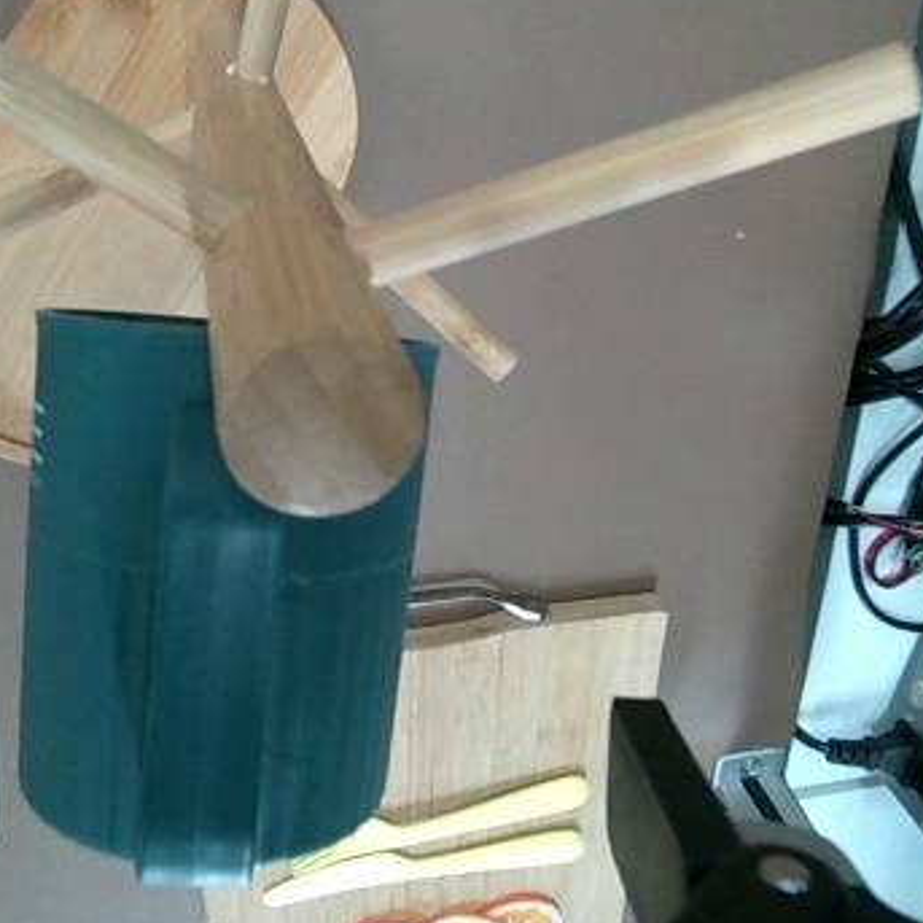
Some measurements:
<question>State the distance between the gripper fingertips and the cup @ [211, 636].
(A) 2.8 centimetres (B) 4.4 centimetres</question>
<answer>(A) 2.8 centimetres</answer>
